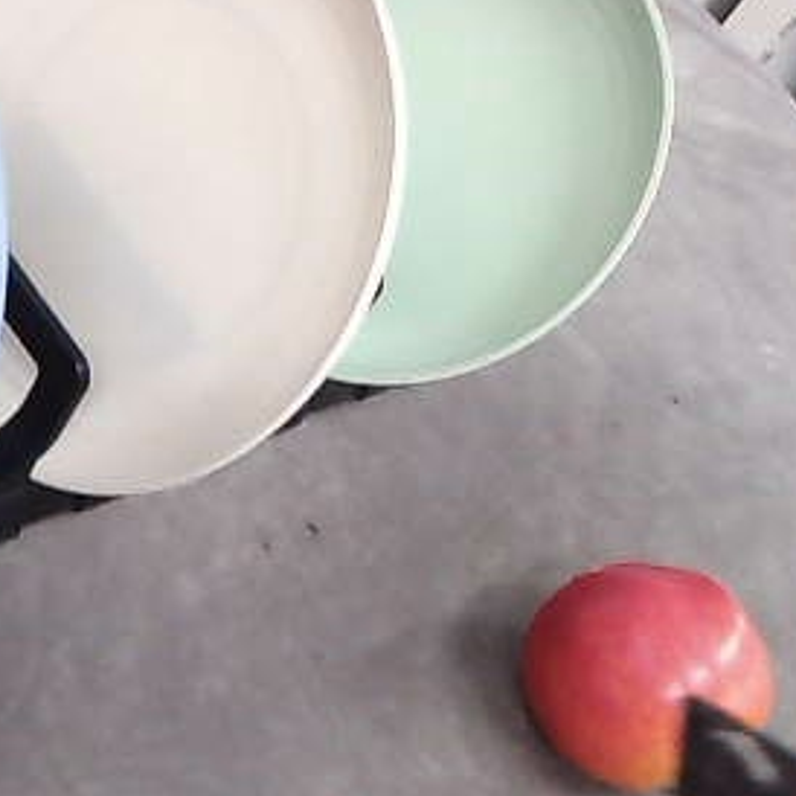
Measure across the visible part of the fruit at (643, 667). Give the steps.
Real size ≈ 8.2 cm
Edge pixels: (544, 733), (743, 602)
Apparent size = √((743 − 544)² + (733 − 602)²) = 238 px
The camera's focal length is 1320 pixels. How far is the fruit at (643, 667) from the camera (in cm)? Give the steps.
Distance from the camera = focal length × real size ÷ apparent size = 1320 × 8.2 ÷ 238 = 45.5 cm
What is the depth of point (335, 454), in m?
0.532
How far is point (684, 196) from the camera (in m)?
0.797
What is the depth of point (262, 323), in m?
0.409
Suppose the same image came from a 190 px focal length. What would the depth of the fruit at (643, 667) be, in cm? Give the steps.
Distance from the camera = focal length × real size ÷ apparent size = 190 × 8.2 ÷ 238 = 6.5 cm
